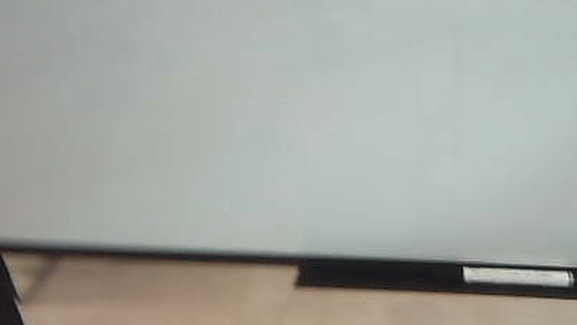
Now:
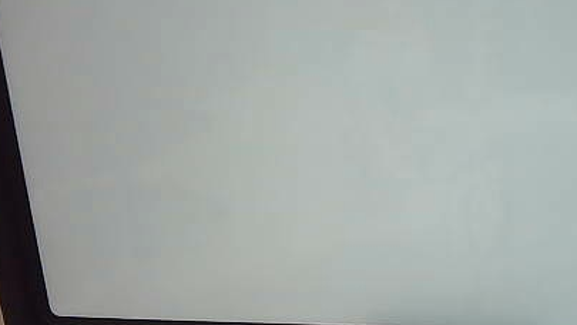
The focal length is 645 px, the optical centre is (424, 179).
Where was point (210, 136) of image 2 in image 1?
[132, 78]
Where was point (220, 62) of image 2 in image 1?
[136, 3]
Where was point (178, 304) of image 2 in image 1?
[116, 232]
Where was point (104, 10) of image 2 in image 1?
out of view
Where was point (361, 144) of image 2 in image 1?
[290, 91]
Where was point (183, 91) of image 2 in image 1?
[98, 33]
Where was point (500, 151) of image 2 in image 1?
[431, 103]
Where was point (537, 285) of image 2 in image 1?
[463, 222]
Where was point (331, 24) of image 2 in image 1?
out of view
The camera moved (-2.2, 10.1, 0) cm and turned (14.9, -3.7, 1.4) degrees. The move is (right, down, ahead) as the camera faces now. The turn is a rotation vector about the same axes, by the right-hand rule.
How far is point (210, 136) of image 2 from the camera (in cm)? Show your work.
Match in image 1: (132, 78)
Lens distortion: small
With the camera's turn undone = (132, 78) rotated by (-14.9, 3.7, -1.4) degrees = (182, 254)
Shift in y = 254 − 136 = 118 px
Pixels from centre = 254 − 179 = 75 px
Depth = (focal length × move down − pixels from centre × move ahead) / shift = (645 × 10.1 − 75 × 0) / 118 = (6514.5 − 0) / 118 = 6514.5 / 118 = 55.2 cm
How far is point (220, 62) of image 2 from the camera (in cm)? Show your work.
Match in image 1: (136, 3)
Lens distortion: small
With the camera's turn undone = (136, 3) rotated by (-14.9, 3.7, -1.4) degrees = (191, 183)
Shift in y = 183 − 62 = 121 px
Pixels from centre = 183 − 179 = 4 px
Depth = (focal length × move down − pixels from centre × move ahead) / shift = (645 × 10.1 − 4 × 0) / 121 = (6514.5 − 0) / 121 = 6514.5 / 121 = 53.8 cm
